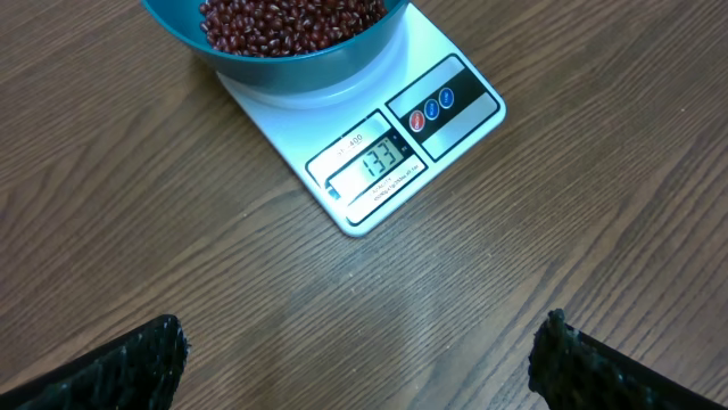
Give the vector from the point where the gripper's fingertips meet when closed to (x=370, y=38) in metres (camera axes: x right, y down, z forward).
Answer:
(0.003, -0.121, 0.097)

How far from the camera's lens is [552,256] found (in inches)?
10.19

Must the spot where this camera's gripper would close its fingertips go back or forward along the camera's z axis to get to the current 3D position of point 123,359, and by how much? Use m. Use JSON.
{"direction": "back", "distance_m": 0.023}

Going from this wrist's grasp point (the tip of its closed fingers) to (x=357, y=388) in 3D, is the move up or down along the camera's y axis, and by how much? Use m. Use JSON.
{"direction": "down", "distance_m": 0.085}

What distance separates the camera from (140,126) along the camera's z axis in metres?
0.284

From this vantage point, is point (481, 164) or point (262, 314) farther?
point (481, 164)

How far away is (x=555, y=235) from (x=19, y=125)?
0.415 meters

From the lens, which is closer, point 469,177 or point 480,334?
point 480,334

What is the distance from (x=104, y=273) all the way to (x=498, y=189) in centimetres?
28.8

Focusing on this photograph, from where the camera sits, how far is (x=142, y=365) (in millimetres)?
78

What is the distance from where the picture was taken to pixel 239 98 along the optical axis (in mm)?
266

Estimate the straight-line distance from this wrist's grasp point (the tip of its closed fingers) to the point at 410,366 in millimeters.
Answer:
166

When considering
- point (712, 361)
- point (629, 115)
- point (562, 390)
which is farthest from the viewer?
point (629, 115)

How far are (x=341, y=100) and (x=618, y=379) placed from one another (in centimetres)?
23.1

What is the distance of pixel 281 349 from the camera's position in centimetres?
24.4

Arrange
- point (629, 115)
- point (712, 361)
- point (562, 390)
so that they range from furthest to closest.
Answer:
1. point (629, 115)
2. point (712, 361)
3. point (562, 390)

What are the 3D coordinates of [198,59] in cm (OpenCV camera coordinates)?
(-13.6, -11.9, 29.9)

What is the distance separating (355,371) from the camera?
241mm

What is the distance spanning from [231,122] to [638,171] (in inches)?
12.24

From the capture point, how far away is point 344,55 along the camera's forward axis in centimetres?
19.4

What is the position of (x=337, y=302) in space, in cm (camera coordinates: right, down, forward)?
(-2.0, 6.5, 25.2)

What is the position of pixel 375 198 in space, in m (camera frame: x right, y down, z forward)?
(0.007, -0.005, 0.253)

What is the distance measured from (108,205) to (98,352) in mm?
243

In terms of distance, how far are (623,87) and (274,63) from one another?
27.4 centimetres

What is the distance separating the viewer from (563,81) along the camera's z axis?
0.293m

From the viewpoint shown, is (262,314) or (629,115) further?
(629,115)

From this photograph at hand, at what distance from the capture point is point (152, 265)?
258mm
